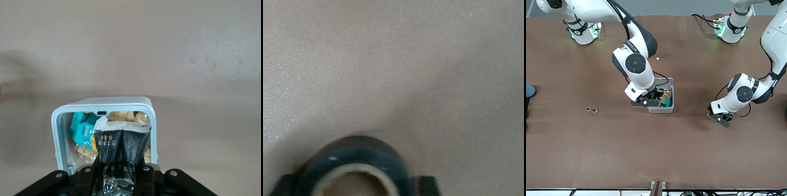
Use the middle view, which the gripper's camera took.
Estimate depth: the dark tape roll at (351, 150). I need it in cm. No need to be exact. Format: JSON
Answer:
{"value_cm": 13}
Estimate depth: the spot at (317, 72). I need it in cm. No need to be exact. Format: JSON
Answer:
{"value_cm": 15}
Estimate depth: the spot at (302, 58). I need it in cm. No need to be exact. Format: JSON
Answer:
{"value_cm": 15}
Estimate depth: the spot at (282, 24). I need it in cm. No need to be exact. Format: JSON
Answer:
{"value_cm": 14}
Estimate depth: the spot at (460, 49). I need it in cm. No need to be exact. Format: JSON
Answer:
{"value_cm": 15}
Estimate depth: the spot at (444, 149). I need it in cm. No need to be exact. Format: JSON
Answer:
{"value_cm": 16}
